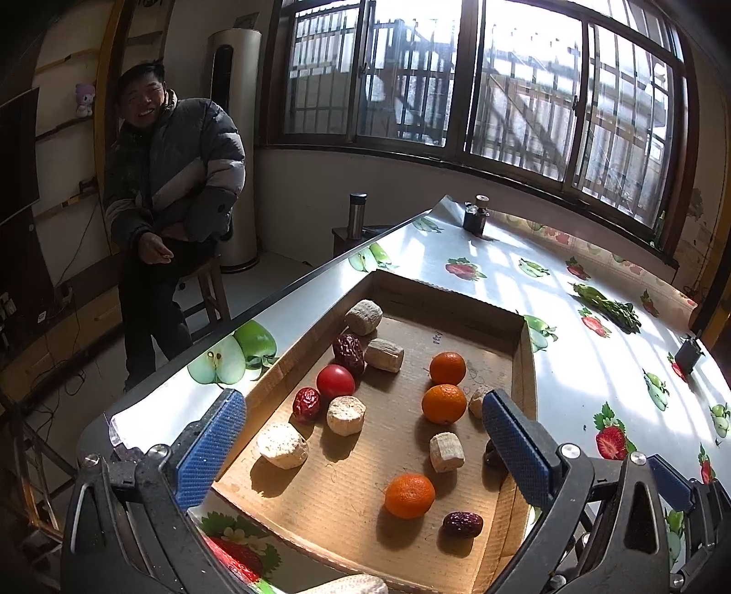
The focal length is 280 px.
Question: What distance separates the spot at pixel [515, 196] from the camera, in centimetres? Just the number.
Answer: 109.8

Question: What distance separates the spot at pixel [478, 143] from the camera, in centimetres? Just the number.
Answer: 119.5

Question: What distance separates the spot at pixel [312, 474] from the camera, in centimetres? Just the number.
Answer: 17.0

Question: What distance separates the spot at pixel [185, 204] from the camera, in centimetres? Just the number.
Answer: 73.3

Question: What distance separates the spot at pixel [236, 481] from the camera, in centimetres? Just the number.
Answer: 15.5

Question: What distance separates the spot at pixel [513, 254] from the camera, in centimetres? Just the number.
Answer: 56.9

